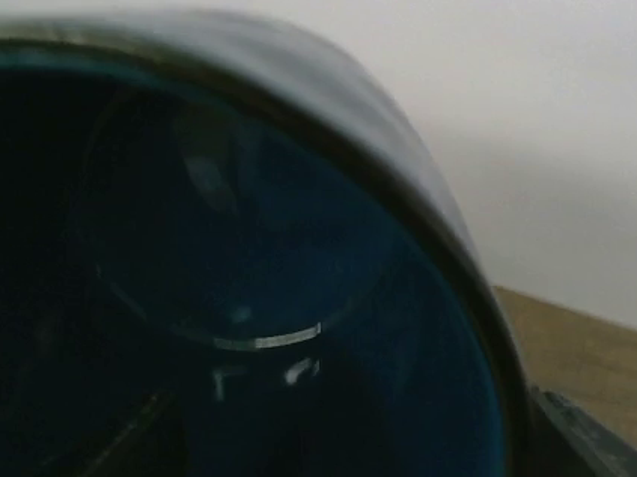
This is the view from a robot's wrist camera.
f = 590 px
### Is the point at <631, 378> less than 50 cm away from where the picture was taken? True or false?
true

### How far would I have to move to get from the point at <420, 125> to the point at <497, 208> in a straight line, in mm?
77 mm

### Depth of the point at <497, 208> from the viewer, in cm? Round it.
39 cm

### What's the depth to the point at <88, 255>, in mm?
138 mm

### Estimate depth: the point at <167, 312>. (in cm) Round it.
15 cm

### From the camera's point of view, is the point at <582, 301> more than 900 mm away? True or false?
false

